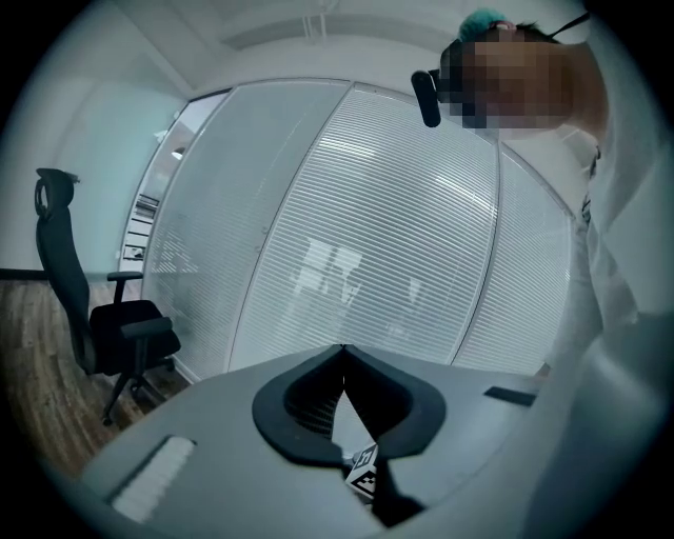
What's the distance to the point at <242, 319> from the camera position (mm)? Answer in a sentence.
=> In this image, the depth of the point at <242, 319> is roughly 740 millimetres.
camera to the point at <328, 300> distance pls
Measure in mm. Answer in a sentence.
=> The camera is separated from the point at <328, 300> by 713 millimetres.
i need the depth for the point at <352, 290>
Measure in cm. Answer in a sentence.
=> The point at <352, 290> sits 70.5 centimetres from the camera.
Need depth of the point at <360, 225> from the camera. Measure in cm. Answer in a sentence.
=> Seen from the camera, the point at <360, 225> lies at a depth of 71.1 centimetres.
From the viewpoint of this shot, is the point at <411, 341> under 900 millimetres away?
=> yep
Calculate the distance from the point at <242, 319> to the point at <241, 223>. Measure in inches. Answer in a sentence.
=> In the real scene, the point at <242, 319> and the point at <241, 223> are separated by 19.9 inches, point to point.
